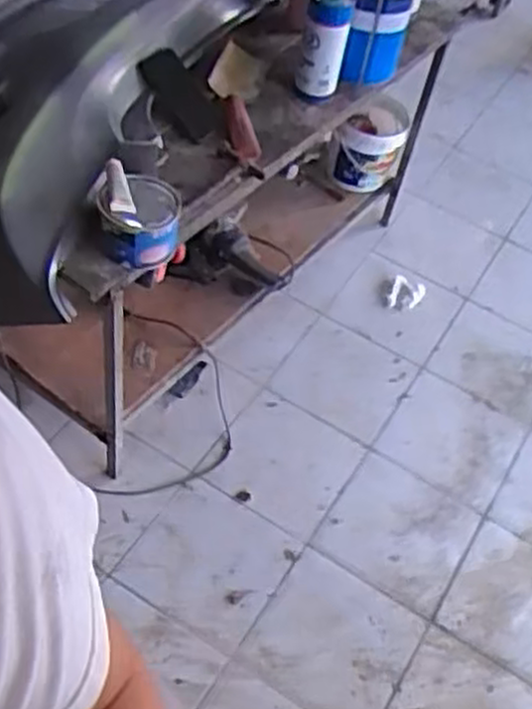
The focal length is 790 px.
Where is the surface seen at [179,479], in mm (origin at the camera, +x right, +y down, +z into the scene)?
(-193, 277, 1738)

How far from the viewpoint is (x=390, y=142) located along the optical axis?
212.4 cm

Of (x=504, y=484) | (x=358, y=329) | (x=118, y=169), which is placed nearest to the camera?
(x=118, y=169)

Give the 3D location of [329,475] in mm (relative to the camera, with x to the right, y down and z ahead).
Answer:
(143, 275, 1789)

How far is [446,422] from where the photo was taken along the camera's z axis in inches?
75.50

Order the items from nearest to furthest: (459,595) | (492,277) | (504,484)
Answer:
(459,595) → (504,484) → (492,277)

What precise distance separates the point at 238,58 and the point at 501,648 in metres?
1.340

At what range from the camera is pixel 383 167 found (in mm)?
2160

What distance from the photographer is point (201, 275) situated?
6.298 feet

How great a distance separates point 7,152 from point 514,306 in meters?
1.442

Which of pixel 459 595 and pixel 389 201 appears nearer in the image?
pixel 459 595

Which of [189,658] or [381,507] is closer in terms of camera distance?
[189,658]

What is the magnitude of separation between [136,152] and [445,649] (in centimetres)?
112.0

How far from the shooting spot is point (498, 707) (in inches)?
59.39

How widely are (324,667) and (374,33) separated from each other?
1259 millimetres

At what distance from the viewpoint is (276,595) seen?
159.6 cm

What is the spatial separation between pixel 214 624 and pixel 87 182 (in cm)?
87.6

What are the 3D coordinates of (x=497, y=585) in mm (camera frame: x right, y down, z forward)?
(494, 492, 1672)

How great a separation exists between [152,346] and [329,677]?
0.800 m

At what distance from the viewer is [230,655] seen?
1517 millimetres

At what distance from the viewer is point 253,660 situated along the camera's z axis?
59.61 inches

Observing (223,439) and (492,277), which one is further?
(492,277)

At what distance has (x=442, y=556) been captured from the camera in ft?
5.564
